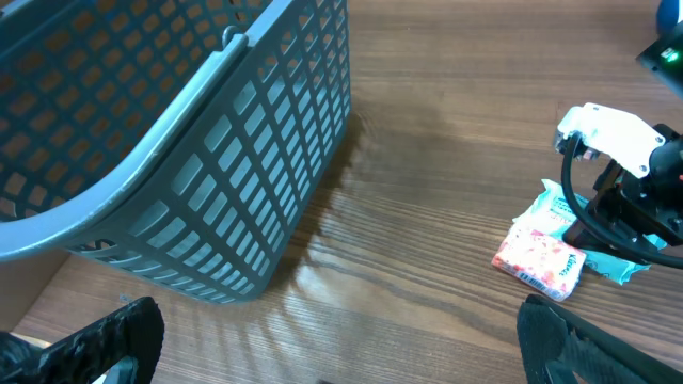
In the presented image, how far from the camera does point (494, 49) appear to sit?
602 mm

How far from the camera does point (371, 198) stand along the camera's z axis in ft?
1.547

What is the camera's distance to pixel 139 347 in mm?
82

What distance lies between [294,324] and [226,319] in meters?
0.085

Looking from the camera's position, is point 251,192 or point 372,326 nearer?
point 251,192

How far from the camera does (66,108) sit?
0.382m

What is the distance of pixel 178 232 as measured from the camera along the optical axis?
23.3 cm

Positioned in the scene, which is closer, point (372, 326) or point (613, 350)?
point (613, 350)

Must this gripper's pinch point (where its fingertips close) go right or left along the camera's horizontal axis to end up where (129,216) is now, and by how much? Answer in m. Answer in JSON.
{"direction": "left", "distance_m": 0.119}

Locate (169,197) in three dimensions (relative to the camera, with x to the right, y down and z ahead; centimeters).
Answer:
(-10.5, 0.3, 20.9)

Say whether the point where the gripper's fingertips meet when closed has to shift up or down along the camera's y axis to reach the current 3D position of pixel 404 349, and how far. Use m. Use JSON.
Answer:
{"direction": "down", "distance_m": 0.130}

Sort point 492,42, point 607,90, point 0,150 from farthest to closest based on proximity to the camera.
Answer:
1. point 492,42
2. point 607,90
3. point 0,150

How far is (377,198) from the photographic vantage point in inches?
18.52

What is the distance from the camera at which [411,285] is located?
397 millimetres

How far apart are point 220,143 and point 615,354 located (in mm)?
229

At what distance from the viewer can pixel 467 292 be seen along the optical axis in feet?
1.253

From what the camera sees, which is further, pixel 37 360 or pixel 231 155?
pixel 231 155

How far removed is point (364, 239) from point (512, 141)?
9.99 inches

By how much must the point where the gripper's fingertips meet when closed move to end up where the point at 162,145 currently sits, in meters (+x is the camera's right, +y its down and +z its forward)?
(-0.090, -0.058, 0.078)

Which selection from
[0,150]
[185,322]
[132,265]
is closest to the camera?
[132,265]

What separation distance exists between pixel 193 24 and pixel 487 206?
1.601 ft

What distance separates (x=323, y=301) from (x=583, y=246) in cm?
28.3

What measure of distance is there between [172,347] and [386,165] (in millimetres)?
358

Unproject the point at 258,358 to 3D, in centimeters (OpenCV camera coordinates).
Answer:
(-9.3, 18.4, 38.2)

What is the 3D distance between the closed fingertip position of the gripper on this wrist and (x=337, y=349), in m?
0.309

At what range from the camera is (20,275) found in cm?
46.0

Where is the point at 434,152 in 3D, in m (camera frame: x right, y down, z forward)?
(0.132, -0.059, 0.498)
